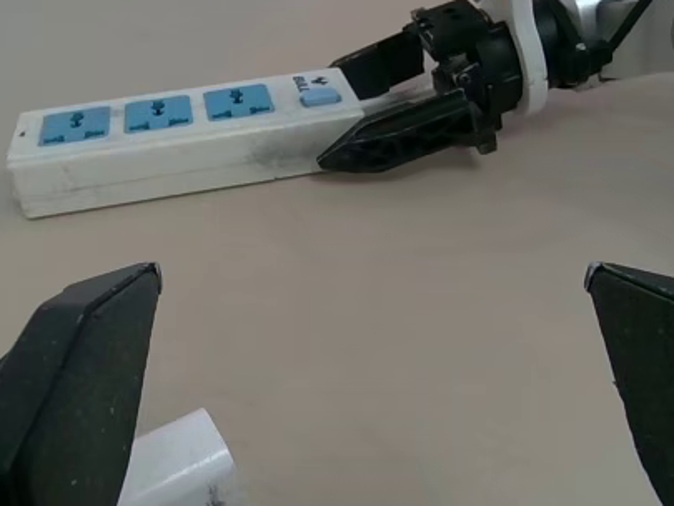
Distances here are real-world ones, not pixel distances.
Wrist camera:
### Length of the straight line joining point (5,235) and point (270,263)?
14.1 cm

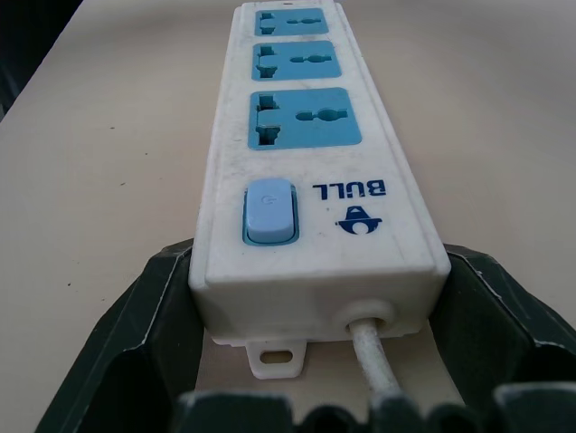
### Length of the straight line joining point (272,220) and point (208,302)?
2.2 cm

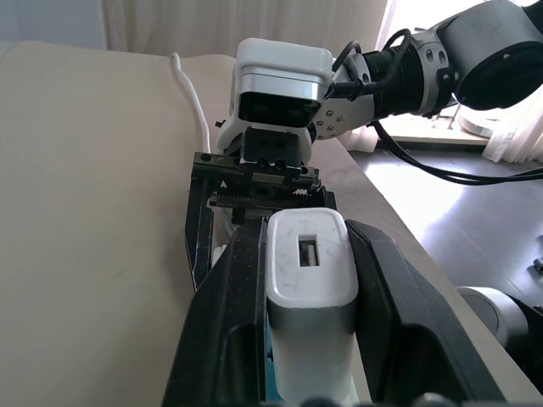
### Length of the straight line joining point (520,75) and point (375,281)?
26.6 cm

